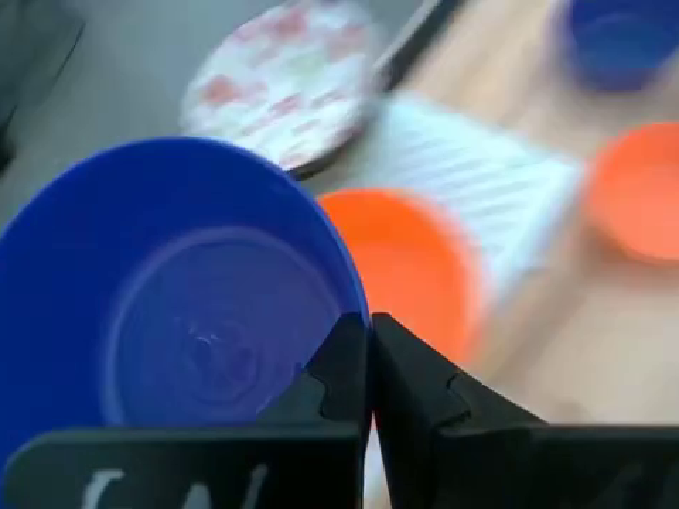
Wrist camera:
**Question:** Which one is deeper in the image, the surface at (487, 184) or the surface at (304, 379)?
**Answer:** Of the surface at (304, 379) and the surface at (487, 184), the more distant from the viewpoint is the surface at (487, 184).

**Question:** camera distance: the surface at (204, 307) less than the surface at (51, 136)? Answer yes or no.
**Answer:** yes

**Question:** Which of these is closer to the viewer: the surface at (40, 263) or the surface at (427, 86)?
**Answer:** Comparing how far the surface at (40, 263) and the surface at (427, 86) are from the camera, the nearer is the surface at (40, 263).

**Question:** Depth to the surface at (89, 197), please.
**Answer:** The photo places the surface at (89, 197) at a depth of 14 cm.

**Question:** Between the surface at (427, 86) and the surface at (487, 184), what's the distance?
**Answer:** Measured point to point, the surface at (427, 86) and the surface at (487, 184) are 27 cm apart.

